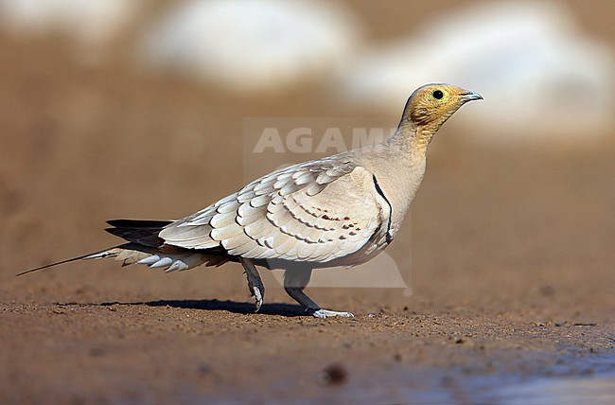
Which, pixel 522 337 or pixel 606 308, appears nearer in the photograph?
pixel 522 337

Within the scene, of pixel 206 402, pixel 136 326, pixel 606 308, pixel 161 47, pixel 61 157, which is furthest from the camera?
pixel 161 47

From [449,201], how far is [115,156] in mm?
7097

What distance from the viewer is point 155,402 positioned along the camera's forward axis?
5023mm

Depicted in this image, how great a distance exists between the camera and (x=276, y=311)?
827 cm

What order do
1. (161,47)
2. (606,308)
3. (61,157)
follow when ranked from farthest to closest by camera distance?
(161,47) > (61,157) > (606,308)

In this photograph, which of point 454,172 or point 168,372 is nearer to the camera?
point 168,372

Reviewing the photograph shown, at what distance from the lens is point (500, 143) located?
2091cm

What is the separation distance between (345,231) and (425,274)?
645 centimetres

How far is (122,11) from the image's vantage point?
2438 centimetres

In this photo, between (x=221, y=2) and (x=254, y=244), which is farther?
(x=221, y=2)

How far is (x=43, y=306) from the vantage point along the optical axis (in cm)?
797

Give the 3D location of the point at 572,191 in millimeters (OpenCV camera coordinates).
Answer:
(5736, -235, 18422)

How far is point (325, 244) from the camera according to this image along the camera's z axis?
23.5ft

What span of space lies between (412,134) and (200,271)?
245 inches

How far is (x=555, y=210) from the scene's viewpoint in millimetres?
17344

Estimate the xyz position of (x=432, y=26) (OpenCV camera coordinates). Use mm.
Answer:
(3562, -5014, 24219)

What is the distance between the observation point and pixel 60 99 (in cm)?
2005

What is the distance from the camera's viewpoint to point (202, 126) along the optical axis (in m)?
19.9

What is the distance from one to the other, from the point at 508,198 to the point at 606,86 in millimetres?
5758

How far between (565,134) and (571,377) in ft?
52.9

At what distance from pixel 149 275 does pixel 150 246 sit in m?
5.20

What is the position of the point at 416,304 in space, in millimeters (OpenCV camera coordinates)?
(1349, 1256, 10523)
